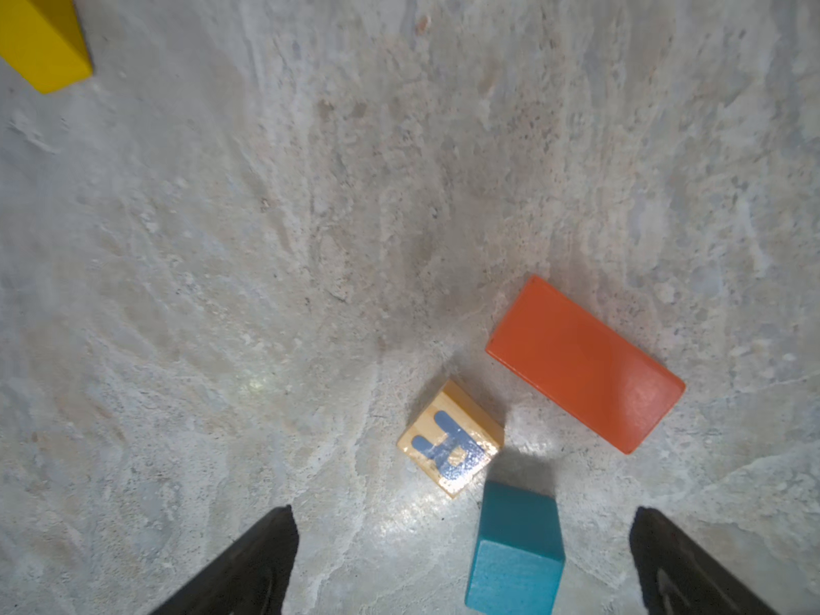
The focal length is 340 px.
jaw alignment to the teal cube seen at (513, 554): 19 mm right, 26 mm down
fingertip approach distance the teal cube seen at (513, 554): 10 mm
